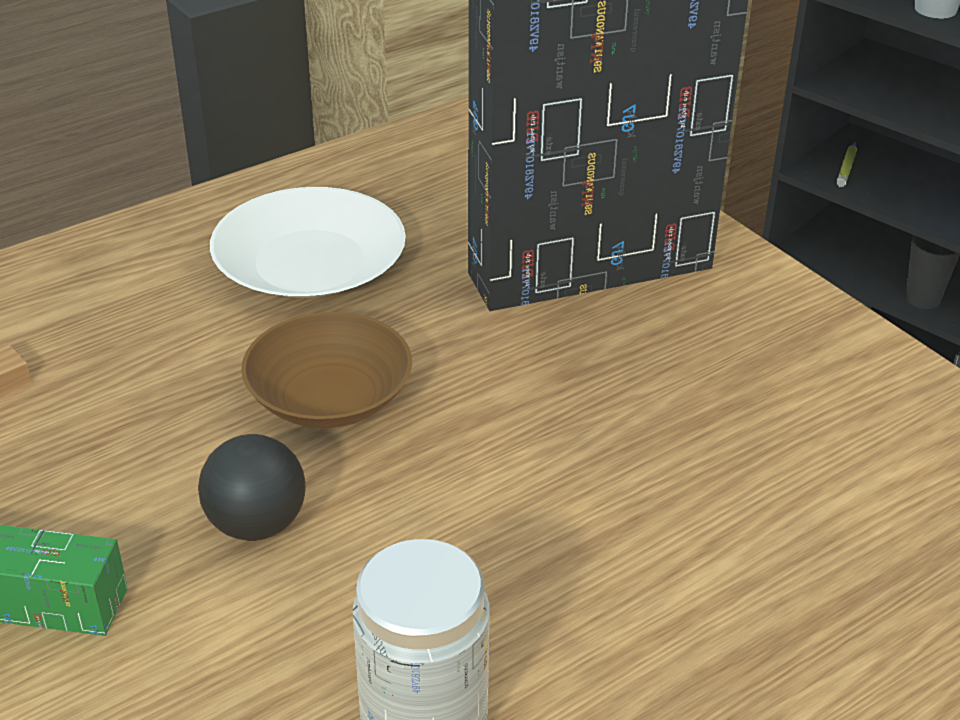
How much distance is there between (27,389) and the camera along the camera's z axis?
101.5 centimetres

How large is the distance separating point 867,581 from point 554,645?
203 millimetres

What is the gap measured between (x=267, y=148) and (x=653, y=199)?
1.428m

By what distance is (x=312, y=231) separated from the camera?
1169 millimetres

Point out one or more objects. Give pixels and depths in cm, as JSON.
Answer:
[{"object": "ball", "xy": [251, 487], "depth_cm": 85.8}, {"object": "plate", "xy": [307, 241], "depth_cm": 115.7}]

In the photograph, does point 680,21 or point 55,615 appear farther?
point 680,21

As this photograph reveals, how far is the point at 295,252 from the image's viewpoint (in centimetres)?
114.5

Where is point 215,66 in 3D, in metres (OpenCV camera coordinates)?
(-0.420, -0.466, 2.252)

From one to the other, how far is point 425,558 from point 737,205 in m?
2.224

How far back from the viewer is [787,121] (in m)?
2.263

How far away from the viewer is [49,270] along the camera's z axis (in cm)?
113.0

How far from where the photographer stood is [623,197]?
3.493 feet

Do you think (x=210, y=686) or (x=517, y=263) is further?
(x=517, y=263)

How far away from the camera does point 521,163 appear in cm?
101.6

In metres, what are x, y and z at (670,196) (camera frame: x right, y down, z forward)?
(0.145, -0.124, 1.079)

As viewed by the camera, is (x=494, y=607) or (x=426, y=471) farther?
(x=426, y=471)

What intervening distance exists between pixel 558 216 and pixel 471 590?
0.405 meters

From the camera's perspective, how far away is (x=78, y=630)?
0.839 metres
